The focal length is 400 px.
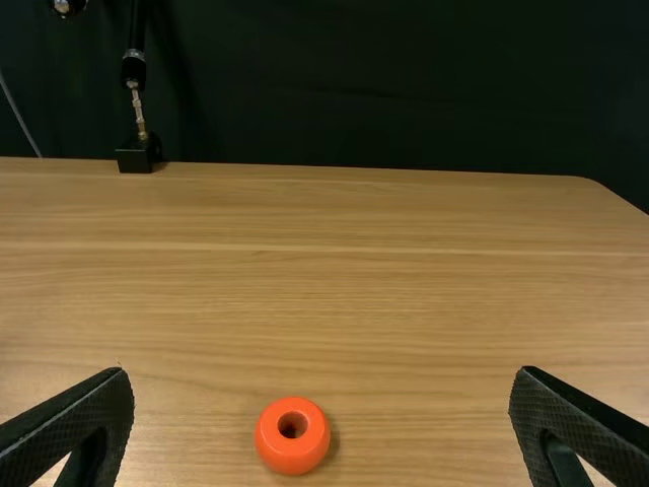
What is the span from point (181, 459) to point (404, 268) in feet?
0.843

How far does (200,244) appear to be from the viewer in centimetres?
41.6

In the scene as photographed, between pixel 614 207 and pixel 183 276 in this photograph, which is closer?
pixel 183 276

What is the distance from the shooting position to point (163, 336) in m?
0.305

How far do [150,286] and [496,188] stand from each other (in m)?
0.485

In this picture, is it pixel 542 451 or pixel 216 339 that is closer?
pixel 542 451

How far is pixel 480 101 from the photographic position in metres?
0.639

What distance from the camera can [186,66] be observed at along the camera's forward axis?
622 millimetres

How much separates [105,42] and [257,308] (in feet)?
1.700

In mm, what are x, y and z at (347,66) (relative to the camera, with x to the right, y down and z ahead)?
(46, -281, 617)

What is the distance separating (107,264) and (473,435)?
0.344m

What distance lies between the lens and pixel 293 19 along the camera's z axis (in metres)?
0.585

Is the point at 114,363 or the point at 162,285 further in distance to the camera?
the point at 162,285

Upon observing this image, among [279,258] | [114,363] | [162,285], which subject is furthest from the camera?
[279,258]

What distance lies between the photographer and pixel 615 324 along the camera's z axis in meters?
0.339

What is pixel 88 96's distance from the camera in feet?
2.071

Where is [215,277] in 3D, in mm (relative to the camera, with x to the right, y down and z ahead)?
(-96, 30, 370)

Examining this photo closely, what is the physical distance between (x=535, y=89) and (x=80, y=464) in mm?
738

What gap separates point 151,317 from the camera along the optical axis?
0.322 meters

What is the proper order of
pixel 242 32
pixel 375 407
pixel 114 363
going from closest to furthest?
pixel 375 407 < pixel 114 363 < pixel 242 32

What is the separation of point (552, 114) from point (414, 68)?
9.66 inches

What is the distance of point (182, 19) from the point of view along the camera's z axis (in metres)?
0.589

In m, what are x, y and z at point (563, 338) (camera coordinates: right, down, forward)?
(0.202, 0.077, 0.322)
